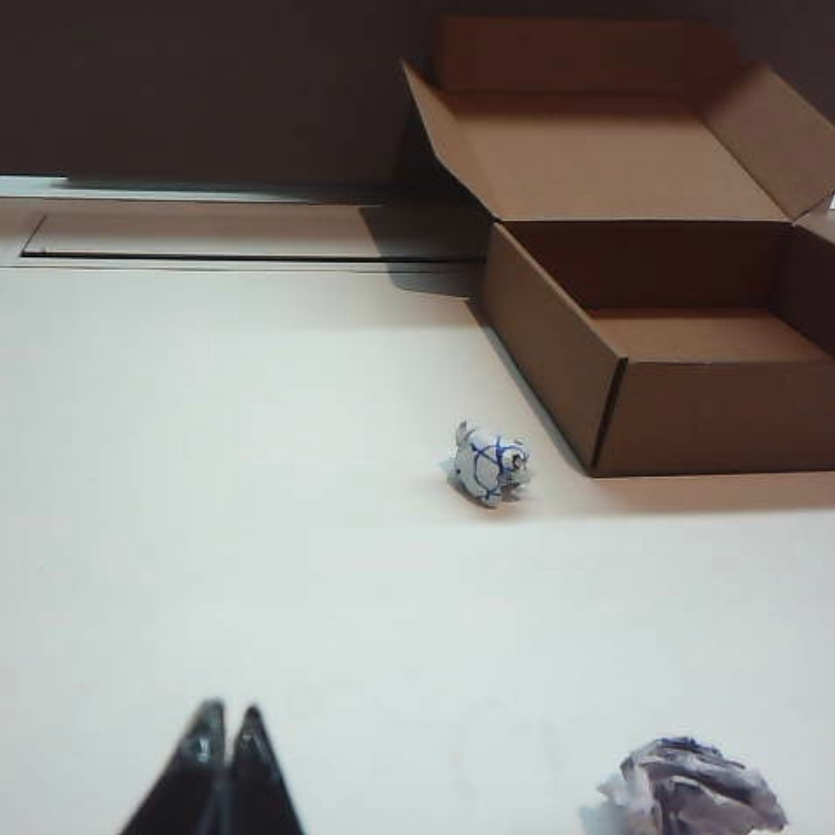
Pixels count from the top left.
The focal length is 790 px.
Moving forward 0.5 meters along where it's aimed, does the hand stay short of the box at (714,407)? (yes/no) no
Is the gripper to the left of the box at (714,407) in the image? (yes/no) yes
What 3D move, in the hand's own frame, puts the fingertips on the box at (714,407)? right: 0.191 meters; down: 0.091 meters; forward: 0.255 meters
